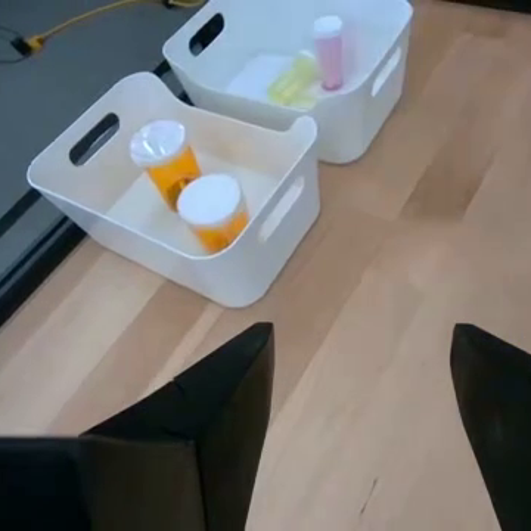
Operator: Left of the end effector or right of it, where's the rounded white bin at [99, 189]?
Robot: left
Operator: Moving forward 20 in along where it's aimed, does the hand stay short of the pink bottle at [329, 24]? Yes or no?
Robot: no
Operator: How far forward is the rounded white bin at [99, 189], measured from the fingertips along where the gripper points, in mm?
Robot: 313
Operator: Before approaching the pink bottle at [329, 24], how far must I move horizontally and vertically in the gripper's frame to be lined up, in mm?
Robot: 2 left, 118 up
